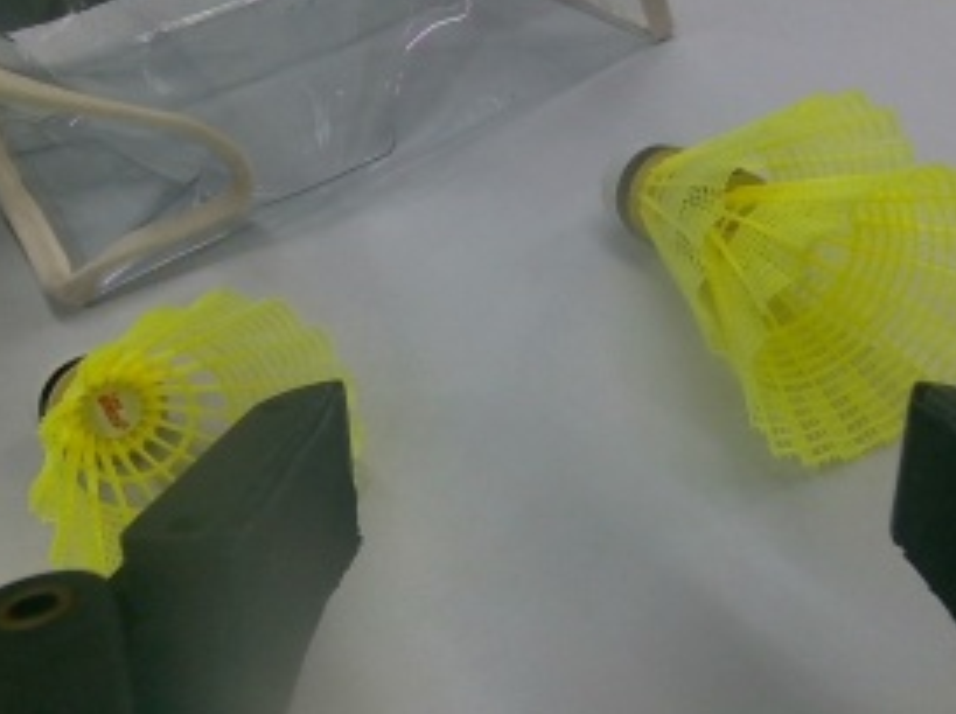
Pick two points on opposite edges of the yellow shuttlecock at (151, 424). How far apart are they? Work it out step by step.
Physical size ≈ 5.8 cm
Opposite edges: (34, 510), (295, 321)
Size in pixels = √((295 - 34)² + (510 - 321)²) = 322 px
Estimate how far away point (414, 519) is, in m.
0.17
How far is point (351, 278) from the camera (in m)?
0.23
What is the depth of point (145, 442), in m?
0.18
